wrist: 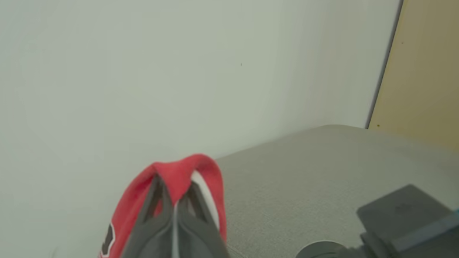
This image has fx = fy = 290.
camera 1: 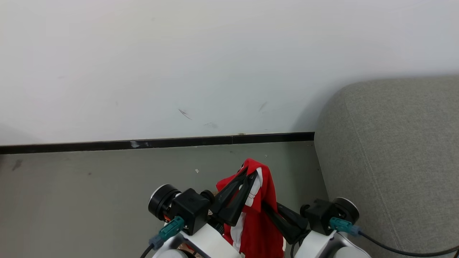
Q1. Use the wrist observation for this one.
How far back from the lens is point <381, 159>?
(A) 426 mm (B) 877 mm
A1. (B) 877 mm

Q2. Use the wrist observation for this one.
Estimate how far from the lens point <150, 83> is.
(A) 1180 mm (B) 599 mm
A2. (B) 599 mm

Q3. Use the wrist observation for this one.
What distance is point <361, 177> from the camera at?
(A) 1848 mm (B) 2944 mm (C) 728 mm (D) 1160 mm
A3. (C) 728 mm

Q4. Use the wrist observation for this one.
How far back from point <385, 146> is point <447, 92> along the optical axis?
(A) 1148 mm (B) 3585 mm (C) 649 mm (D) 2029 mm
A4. (C) 649 mm

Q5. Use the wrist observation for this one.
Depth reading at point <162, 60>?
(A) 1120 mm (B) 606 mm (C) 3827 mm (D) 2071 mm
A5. (B) 606 mm

